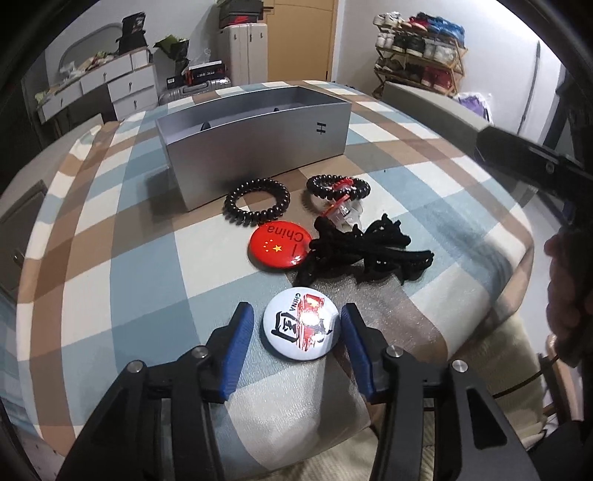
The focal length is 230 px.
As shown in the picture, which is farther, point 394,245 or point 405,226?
point 405,226

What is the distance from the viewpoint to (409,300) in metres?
0.14

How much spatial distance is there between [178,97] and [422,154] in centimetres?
142.5

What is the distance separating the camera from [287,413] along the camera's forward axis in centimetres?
9.3

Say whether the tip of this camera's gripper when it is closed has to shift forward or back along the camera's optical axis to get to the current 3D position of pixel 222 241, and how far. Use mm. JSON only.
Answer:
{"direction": "forward", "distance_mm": 28}

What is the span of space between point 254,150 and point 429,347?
194 millimetres

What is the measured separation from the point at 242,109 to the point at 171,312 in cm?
22.9

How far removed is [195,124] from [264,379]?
24.7cm

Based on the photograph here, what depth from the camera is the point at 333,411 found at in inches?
3.70

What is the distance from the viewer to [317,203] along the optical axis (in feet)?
0.61

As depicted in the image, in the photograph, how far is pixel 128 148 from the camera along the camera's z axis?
0.27m

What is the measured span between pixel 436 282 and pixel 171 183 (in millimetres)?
256

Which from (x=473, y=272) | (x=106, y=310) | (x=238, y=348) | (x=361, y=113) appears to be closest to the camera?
(x=238, y=348)

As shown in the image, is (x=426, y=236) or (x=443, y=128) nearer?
(x=426, y=236)

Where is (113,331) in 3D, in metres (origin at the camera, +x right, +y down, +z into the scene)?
(-0.122, 0.053, 0.109)

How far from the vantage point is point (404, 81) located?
43.94 inches

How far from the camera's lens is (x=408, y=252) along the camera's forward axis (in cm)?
14.1

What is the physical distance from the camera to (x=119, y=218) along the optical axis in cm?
17.1

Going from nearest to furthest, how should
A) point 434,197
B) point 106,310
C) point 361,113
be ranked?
point 106,310 < point 434,197 < point 361,113

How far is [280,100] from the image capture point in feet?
0.79

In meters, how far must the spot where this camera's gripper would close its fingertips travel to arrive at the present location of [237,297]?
0.04

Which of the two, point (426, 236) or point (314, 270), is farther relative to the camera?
point (426, 236)

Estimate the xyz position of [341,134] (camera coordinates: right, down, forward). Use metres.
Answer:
(0.048, -0.127, 0.218)

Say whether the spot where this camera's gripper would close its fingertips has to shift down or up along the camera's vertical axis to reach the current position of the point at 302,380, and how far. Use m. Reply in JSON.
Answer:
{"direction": "down", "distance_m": 0.031}

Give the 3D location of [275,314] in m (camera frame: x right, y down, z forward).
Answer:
(-0.011, 0.032, 0.116)

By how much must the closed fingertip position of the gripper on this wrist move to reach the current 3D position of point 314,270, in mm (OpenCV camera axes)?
(11, -24, 7)

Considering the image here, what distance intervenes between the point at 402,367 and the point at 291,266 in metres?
0.09
